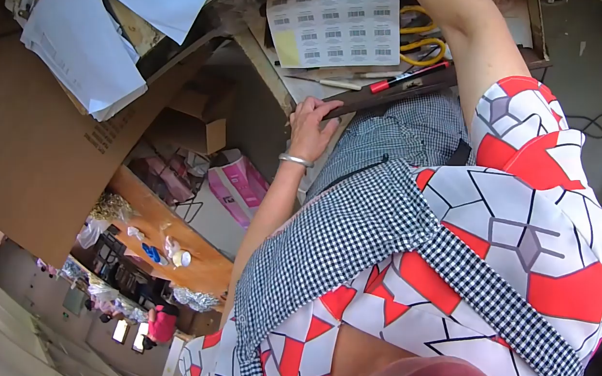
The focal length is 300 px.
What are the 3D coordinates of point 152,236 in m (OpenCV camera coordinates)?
(-0.797, 0.260, 1.438)

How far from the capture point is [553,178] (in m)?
0.13

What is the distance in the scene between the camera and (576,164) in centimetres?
13.3

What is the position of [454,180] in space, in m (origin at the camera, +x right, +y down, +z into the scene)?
(0.108, -0.005, 0.192)

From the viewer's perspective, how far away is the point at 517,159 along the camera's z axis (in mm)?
157

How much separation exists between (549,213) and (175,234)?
147.5cm

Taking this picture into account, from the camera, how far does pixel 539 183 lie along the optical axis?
0.455 feet

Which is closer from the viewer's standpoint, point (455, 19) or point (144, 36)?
point (455, 19)

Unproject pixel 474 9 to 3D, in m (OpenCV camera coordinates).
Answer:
(0.157, -0.170, 0.210)

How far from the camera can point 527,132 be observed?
0.520 ft

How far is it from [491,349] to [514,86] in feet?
0.61

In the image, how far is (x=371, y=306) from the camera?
7.14 inches

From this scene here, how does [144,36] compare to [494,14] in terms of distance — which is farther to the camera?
[144,36]

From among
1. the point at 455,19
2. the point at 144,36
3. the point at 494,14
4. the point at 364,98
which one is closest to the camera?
the point at 494,14

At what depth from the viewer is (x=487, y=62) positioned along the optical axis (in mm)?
193

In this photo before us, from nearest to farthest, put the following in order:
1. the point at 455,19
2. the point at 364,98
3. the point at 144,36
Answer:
the point at 455,19
the point at 144,36
the point at 364,98

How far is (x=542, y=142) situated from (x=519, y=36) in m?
0.38

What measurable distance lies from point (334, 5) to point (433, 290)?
415 mm

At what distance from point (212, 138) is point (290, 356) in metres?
1.14

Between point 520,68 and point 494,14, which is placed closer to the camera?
point 520,68

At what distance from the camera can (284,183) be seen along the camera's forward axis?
0.47 m

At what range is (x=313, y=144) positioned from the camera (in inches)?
19.25

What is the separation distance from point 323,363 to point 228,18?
0.49 m
